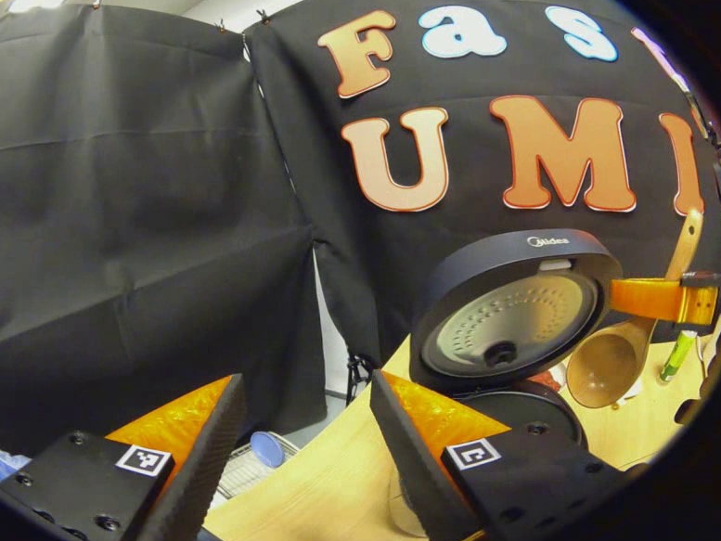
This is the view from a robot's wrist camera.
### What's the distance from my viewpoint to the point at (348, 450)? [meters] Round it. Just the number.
0.45

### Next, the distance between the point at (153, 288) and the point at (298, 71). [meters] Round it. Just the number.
0.95

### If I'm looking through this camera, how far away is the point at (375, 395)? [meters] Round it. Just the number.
0.14

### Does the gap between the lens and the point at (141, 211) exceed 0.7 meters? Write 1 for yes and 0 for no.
0

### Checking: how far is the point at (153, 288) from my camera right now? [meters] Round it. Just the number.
0.52

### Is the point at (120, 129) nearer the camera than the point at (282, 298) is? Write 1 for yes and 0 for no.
1

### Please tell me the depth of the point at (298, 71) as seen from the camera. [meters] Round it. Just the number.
0.83

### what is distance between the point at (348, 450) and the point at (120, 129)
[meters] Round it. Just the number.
0.89

